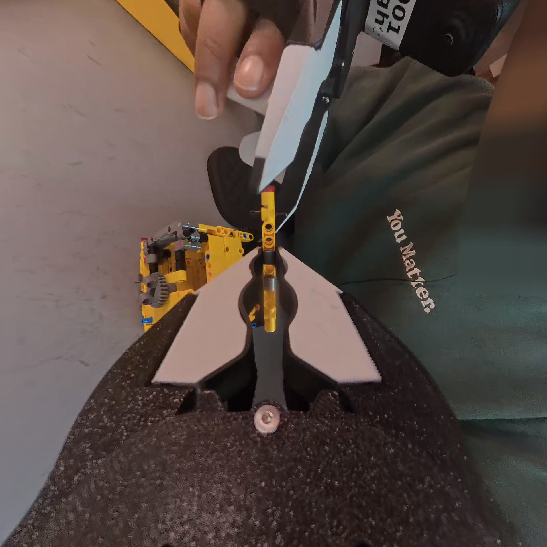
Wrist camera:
Distance of the point at (528, 500) from the lens?
The camera is separated from the point at (528, 500) by 7.4 in.

Is the point at (415, 71) less than 20 in from the camera? Write 1 for yes and 0 for no.
1

Distance from the point at (528, 500) to the point at (171, 187)?
Going straight from the point at (171, 187) to the point at (528, 500) covers 17.7 in.

Need the closer of the point at (187, 255) and the point at (171, 187) to the camera.
Measured from the camera, the closer of the point at (187, 255) and the point at (171, 187) is the point at (187, 255).

How far away does the point at (149, 134) sit from the point where this was shot?
Seen from the camera, the point at (149, 134) lies at a depth of 10.7 in.

Now find how far the point at (350, 137) is from the point at (415, 71).
The distance separating the point at (415, 71) and the point at (350, 137) is roughly 3.8 in.

